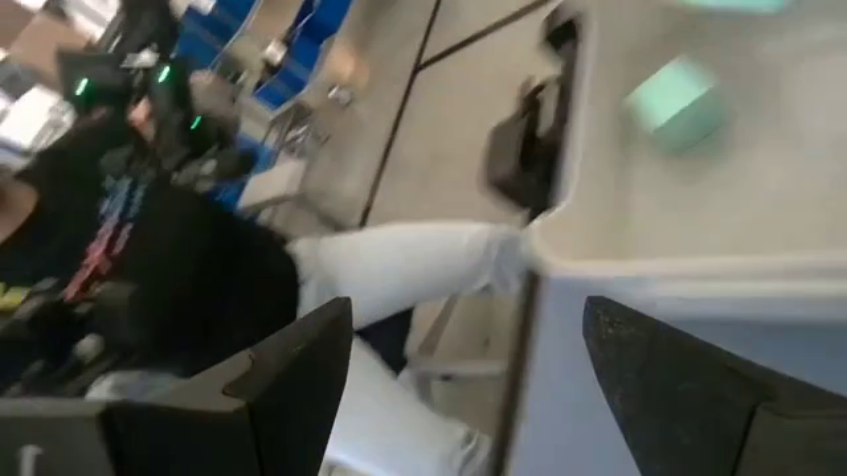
A hand reaching in from which edge of the photo is more likely to knock the light teal block at (675, 105), right or left?
a. left
b. right
Answer: b
Sweeping left in the camera image, does the gripper travel toward or away from the light teal block at (675, 105)?
a. toward
b. away from
Answer: b
